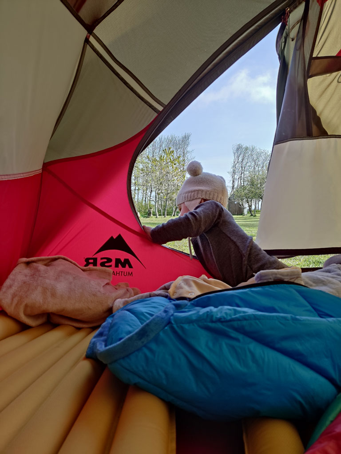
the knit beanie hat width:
0.6 ft.
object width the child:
1.0 ft.
